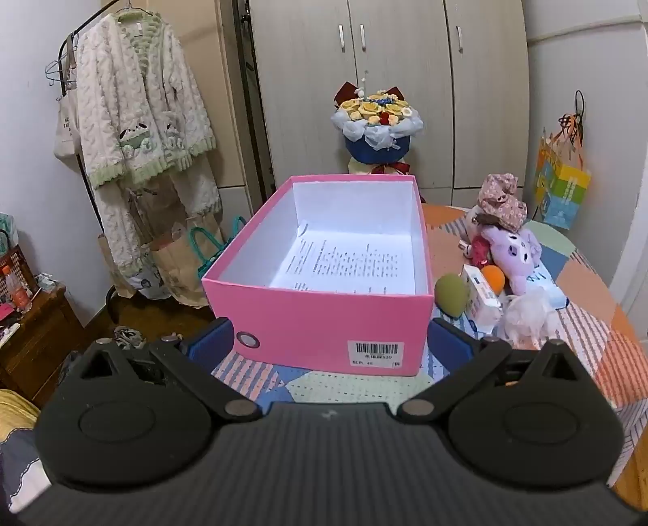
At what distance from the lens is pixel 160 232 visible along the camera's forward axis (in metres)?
1.408

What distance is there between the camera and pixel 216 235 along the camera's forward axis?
4.060 feet

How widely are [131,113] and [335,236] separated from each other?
31.45 inches

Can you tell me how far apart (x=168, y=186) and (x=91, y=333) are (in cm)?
87.4

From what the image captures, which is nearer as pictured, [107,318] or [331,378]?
[331,378]

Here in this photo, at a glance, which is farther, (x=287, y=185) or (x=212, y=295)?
(x=287, y=185)

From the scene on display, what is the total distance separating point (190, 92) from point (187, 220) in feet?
1.714

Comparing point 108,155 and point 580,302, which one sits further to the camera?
point 108,155

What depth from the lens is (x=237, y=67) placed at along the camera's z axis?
106.9 cm

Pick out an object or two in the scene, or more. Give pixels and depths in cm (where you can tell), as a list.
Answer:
- rack (84, 181)
- green sponge egg (451, 295): 33.4 cm
- open pink box (324, 320): 24.5 cm
- purple plush toy (514, 251): 33.9 cm

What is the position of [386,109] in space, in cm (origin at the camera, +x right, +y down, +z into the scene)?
(16.7, -39.6, 78.0)

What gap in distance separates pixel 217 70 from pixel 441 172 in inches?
38.93

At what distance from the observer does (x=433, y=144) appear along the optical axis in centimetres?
103.2

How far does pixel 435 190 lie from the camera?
112.4 centimetres

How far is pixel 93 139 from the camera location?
65.4cm

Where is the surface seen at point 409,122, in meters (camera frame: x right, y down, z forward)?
(0.231, -0.359, 0.777)

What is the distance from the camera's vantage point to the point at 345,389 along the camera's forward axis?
270 mm

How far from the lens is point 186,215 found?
1.294 m
